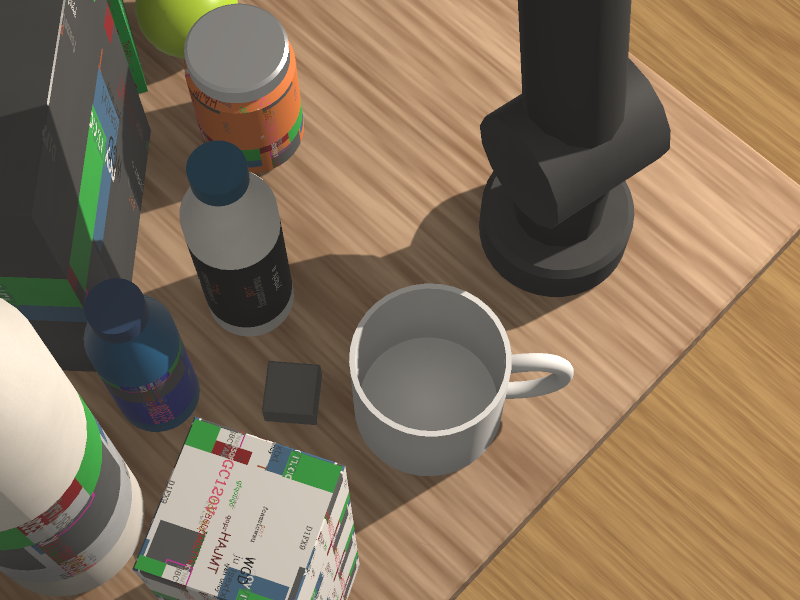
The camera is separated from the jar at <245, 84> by 78 centimetres.
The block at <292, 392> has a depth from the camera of 79 centimetres.
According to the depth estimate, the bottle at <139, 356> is 71 centimetres from the camera.
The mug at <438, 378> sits 82 centimetres from the camera.
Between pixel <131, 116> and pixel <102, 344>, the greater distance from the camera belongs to pixel <131, 116>.
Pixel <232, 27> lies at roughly 79 centimetres from the camera.
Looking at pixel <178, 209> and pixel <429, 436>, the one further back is pixel <178, 209>.
